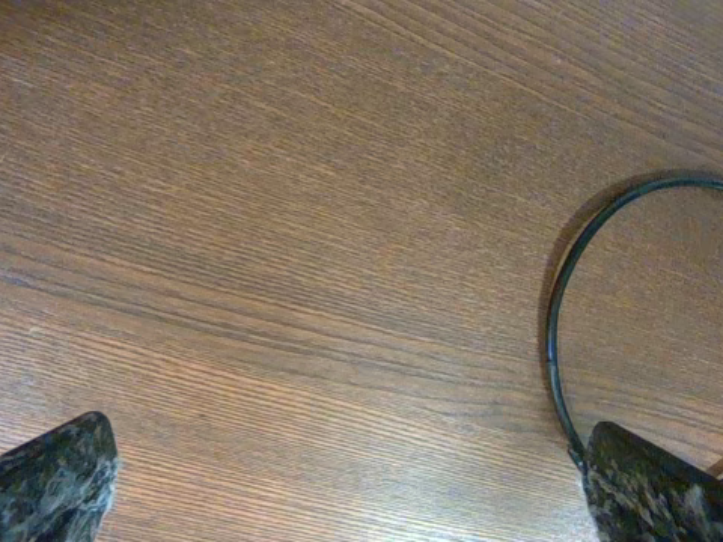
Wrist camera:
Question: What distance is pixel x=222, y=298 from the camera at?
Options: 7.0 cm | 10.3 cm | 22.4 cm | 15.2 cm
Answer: 22.4 cm

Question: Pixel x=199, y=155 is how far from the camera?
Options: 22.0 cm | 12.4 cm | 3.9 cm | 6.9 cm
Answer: 22.0 cm

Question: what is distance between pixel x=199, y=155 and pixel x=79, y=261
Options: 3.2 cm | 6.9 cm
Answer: 6.9 cm

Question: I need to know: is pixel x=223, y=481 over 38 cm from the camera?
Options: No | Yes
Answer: No

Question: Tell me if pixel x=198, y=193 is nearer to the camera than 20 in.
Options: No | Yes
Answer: Yes

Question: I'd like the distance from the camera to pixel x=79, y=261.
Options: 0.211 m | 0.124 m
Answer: 0.211 m

